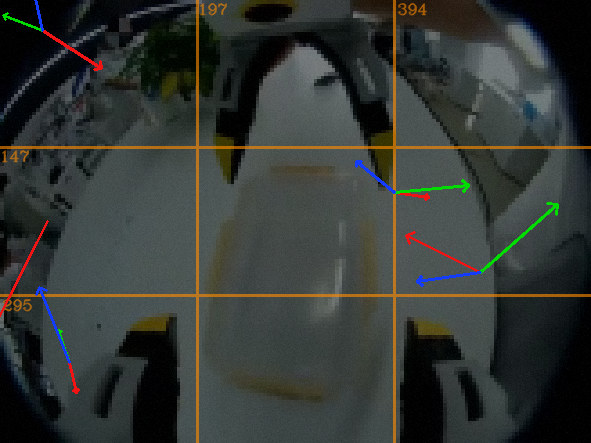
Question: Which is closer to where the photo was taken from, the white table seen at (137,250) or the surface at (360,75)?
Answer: surface at (360,75)

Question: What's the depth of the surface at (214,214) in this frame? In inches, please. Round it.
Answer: 10

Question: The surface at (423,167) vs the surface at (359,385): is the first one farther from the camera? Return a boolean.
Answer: True

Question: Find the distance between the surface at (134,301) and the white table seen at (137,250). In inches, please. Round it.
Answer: 3

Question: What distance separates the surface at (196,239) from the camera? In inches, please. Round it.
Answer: 9

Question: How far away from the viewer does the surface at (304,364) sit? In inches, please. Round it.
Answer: 6

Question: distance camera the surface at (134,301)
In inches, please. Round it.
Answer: 8

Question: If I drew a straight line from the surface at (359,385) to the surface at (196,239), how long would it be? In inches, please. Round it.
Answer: 10

